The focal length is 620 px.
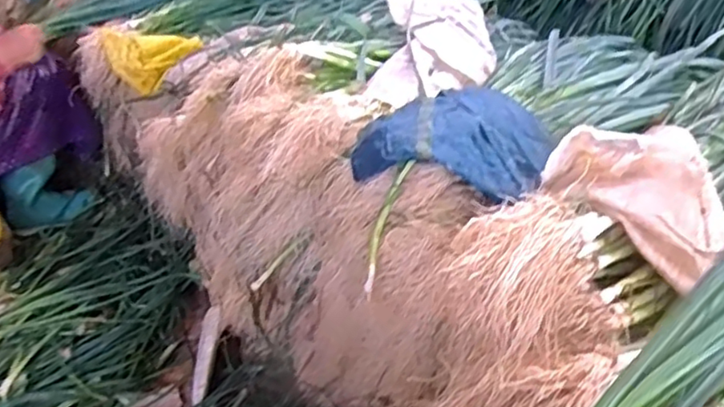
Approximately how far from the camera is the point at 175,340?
1.293 meters

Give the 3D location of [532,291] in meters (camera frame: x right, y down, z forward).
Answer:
(0.159, 0.082, 0.568)

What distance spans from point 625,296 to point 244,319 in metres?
0.812

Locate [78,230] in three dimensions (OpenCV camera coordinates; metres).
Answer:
(-0.733, 0.072, 1.625)

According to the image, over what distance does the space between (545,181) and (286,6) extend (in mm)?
993

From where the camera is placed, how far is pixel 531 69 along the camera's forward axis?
0.928m

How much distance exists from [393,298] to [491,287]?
0.183m

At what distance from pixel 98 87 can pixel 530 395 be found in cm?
129.5

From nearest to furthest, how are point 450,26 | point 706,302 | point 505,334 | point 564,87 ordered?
point 706,302, point 505,334, point 564,87, point 450,26

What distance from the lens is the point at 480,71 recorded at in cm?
105.2

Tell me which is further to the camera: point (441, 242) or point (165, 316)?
point (165, 316)

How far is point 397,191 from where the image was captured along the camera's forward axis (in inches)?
29.64

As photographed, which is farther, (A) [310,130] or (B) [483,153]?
(A) [310,130]

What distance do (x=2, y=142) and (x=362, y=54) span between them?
38.36 inches

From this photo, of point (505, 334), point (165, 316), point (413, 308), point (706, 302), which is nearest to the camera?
point (706, 302)

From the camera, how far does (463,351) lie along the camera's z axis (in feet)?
2.023

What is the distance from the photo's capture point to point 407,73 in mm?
1036

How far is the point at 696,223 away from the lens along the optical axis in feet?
2.057

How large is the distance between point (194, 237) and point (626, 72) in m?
0.881

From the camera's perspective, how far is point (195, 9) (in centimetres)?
156.8

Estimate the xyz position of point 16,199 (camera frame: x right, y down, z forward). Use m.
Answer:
(-0.891, -0.006, 1.626)

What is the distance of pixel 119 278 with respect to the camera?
139.2cm

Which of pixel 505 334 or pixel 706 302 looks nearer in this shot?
pixel 706 302
